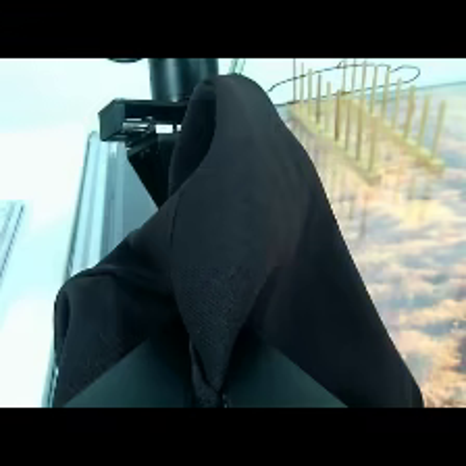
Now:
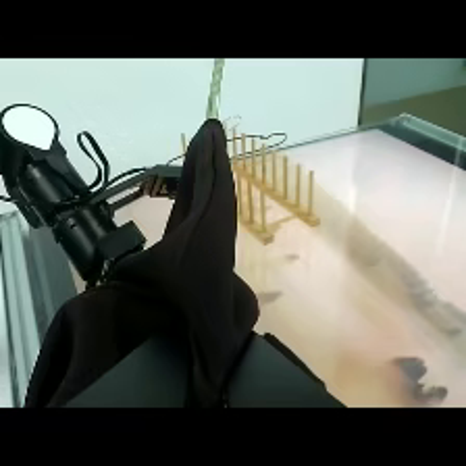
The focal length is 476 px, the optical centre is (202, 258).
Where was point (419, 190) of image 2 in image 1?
out of view
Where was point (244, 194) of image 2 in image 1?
[351, 130]
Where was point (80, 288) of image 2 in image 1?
[153, 213]
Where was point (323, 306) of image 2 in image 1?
[433, 258]
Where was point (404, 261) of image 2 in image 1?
out of view
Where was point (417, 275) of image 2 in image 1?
out of view
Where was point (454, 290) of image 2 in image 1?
out of view
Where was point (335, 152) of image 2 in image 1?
out of view
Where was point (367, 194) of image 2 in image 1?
out of view
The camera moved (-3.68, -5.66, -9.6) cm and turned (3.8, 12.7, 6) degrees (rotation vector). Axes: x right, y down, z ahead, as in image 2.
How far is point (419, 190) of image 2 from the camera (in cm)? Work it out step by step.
Same point in image 1: out of view, so can't triangulate
Depth ≈ 103.7 cm
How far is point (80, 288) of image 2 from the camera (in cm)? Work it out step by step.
Same point in image 1: (153, 213)
Lens distortion: small
Corrected for the turn = (153, 213) rotated by (-3.8, -12.7, -6) degrees = (40, 255)
Parallax in x = 40 − 80 = -40 px
Pixels from centre = 40 − 202 = -162 px
Depth = (focal length × move right − pixels from centre × move ahead) / parallax = (476 × (-3.68) − (-162) × (-9.6)) / (-40) = (-1751.68 − 1555.2) / (-40) = -3306.88 / (-40) = 82.7 cm
